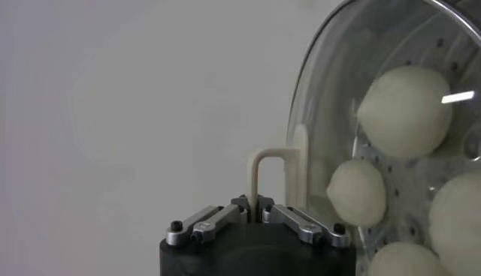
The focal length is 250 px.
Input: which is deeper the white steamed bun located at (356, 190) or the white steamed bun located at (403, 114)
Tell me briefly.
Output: The white steamed bun located at (356, 190) is the farther one.
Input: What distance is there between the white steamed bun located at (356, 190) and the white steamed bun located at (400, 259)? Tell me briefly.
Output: That's roughly 8.2 cm.
